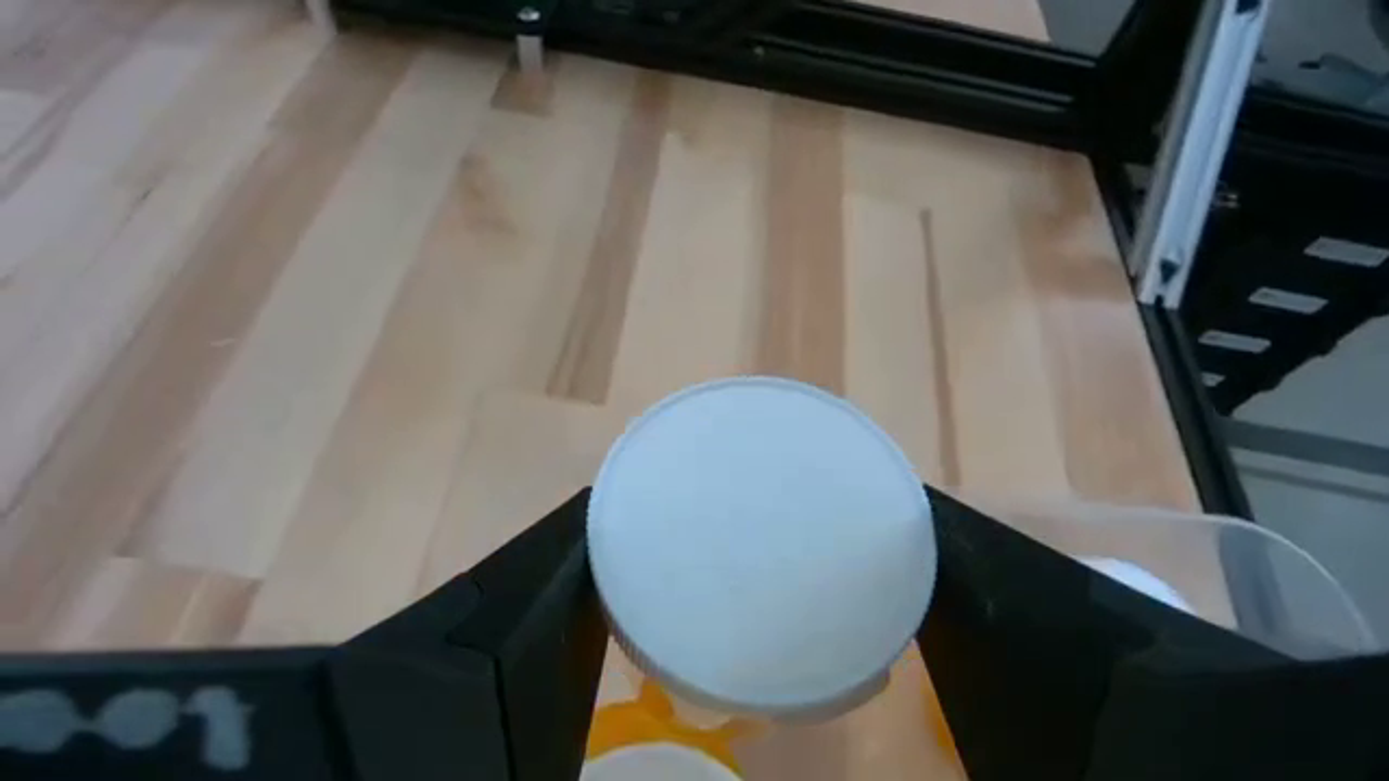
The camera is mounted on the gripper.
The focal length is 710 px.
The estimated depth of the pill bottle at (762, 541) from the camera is 86 millimeters.
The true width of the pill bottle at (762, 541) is 43 millimeters.
